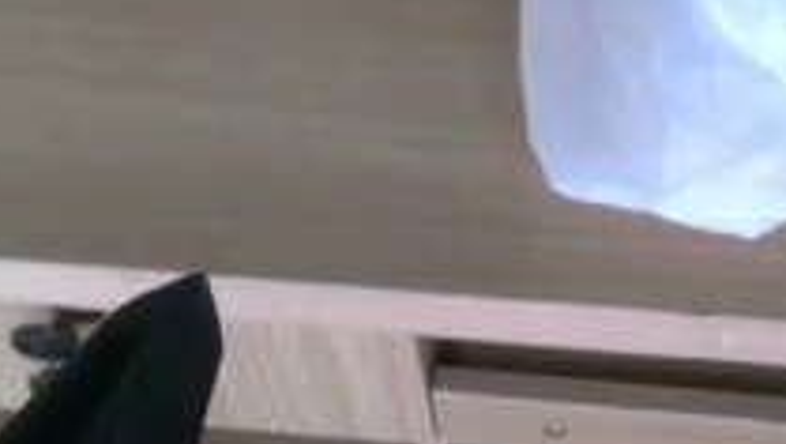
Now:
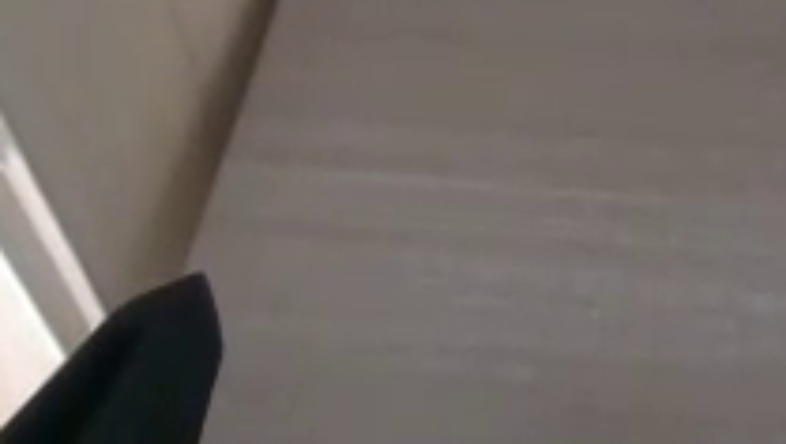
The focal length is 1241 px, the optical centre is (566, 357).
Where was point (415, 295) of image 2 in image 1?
out of view
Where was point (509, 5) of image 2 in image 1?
out of view
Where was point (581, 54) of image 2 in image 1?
out of view
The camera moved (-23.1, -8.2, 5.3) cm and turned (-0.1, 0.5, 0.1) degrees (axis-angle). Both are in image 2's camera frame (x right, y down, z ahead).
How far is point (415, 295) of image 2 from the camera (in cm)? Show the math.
In image 1: out of view, so can't triangulate
Estimated depth: about 45.4 cm
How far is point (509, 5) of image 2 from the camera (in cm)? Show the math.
In image 1: out of view, so can't triangulate
Estimated depth: about 54.1 cm
